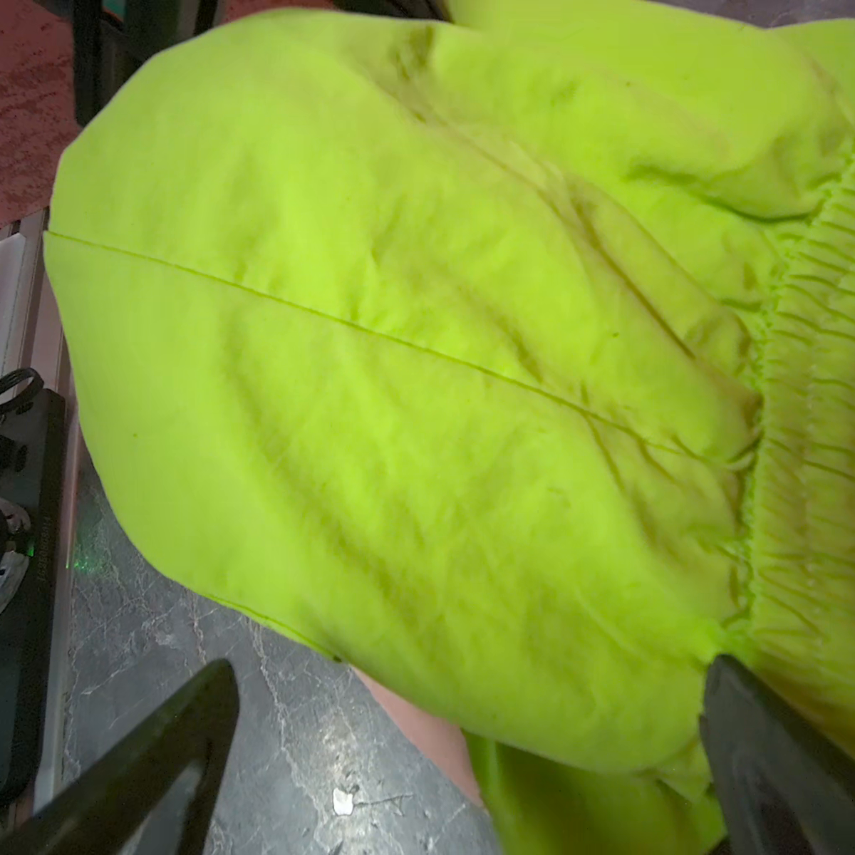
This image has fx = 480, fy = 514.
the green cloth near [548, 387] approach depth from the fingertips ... 2 inches
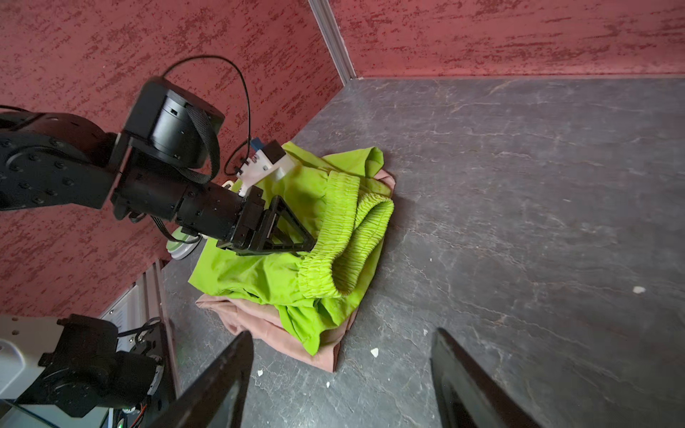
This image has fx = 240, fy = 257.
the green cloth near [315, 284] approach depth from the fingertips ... 6 inches
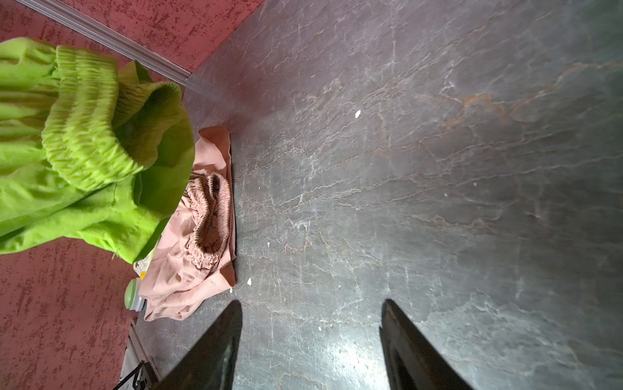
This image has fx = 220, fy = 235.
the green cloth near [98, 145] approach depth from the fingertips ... 4 inches
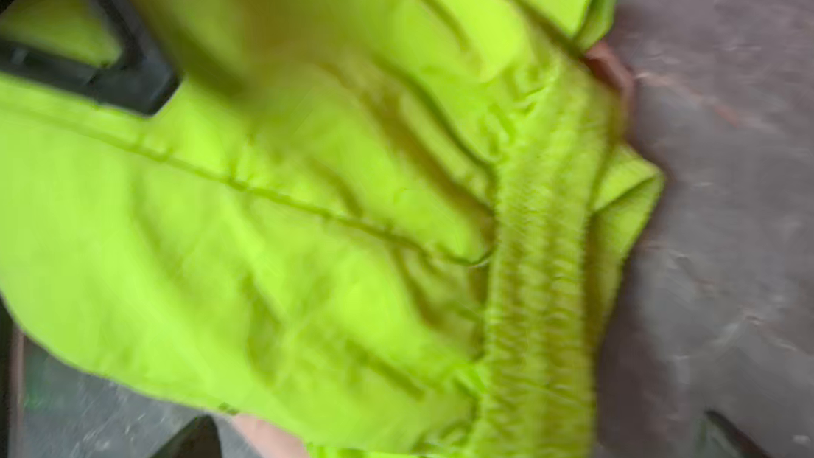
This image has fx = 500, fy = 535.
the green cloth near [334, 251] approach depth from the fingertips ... 4 inches
